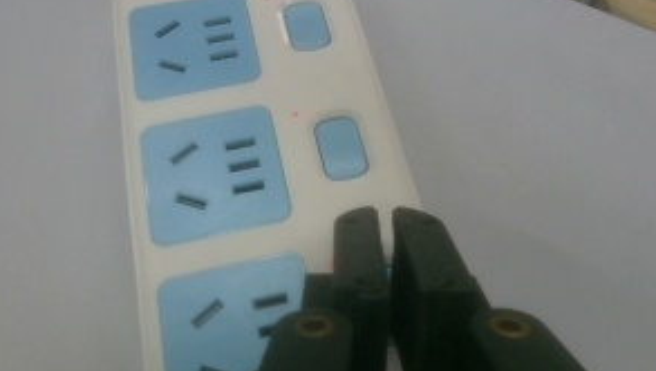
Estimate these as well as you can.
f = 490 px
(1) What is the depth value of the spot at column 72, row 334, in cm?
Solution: The spot at column 72, row 334 sits about 13.6 cm away.
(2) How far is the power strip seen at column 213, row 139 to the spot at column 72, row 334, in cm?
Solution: The distance is about 6.9 cm.
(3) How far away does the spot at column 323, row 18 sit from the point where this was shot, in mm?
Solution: It's roughly 146 mm from the lens.
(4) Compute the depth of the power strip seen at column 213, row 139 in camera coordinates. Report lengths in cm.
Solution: Depth: 12.8 cm.
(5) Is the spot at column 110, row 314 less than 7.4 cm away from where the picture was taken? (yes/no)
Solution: No
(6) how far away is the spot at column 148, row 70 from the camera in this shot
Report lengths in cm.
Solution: The camera is 13.7 cm from the spot at column 148, row 70.
